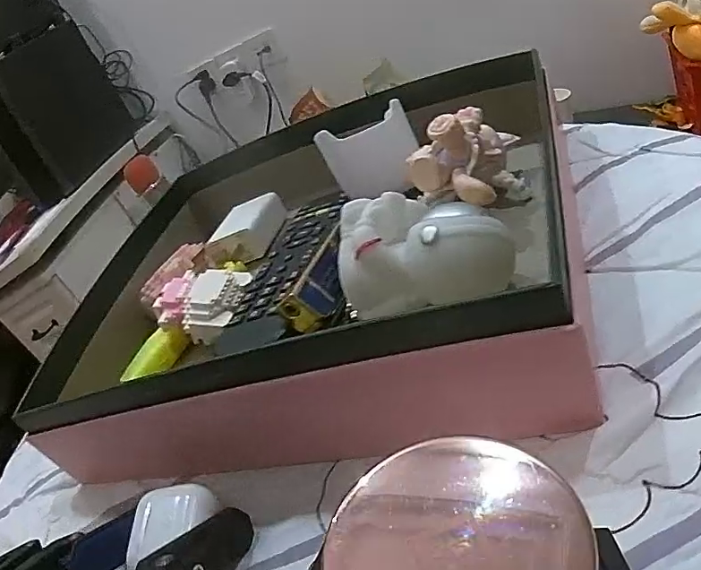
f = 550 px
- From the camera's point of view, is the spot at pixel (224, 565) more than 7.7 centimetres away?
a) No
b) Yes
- b
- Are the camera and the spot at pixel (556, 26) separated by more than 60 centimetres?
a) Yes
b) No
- a
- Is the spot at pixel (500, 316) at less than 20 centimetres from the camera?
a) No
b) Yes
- b
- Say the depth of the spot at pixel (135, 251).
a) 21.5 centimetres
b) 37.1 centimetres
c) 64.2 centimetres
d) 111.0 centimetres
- b
